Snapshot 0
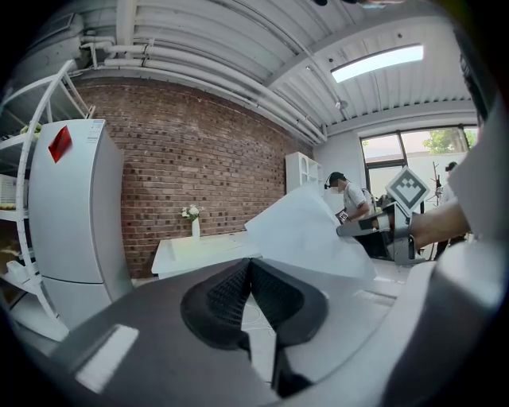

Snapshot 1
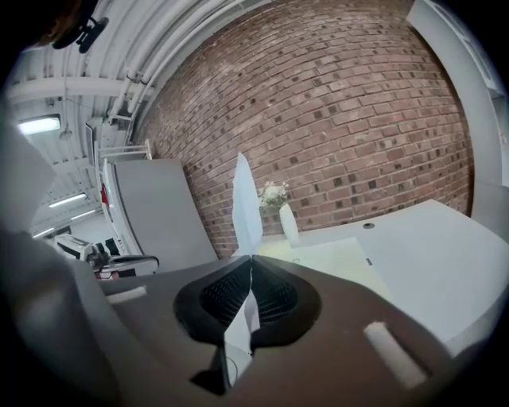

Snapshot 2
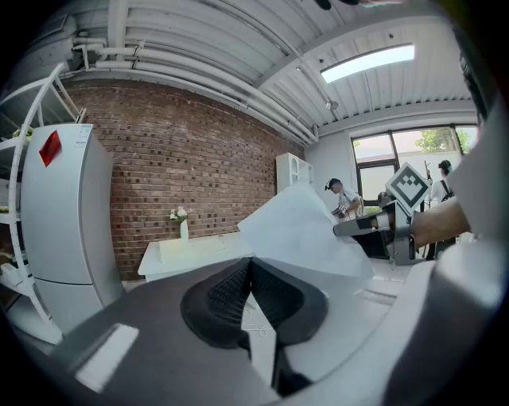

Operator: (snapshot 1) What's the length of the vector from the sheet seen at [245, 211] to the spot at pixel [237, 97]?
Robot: 82.6 centimetres
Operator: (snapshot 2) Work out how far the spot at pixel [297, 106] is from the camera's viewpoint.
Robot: 187.3 centimetres
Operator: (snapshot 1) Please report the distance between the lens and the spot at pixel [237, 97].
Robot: 61.8 centimetres
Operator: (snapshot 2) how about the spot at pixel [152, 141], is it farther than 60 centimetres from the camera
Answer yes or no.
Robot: Yes
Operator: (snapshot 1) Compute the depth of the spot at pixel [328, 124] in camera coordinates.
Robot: 48.0 centimetres
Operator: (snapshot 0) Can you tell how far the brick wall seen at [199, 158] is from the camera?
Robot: 119.2 centimetres
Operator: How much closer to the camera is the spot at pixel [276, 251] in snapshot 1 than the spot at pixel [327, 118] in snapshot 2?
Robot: 155.3 centimetres
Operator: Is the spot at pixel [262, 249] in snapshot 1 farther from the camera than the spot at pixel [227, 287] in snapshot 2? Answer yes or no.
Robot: Yes
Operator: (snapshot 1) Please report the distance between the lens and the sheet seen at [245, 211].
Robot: 12.2 centimetres
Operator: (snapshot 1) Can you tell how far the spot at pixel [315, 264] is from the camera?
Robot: 39.4 centimetres
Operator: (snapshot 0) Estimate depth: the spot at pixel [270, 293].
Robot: 7.8 centimetres
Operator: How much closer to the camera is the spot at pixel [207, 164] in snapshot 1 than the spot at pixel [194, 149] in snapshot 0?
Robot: 31.8 centimetres
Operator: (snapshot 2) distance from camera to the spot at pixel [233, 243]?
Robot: 108.1 centimetres
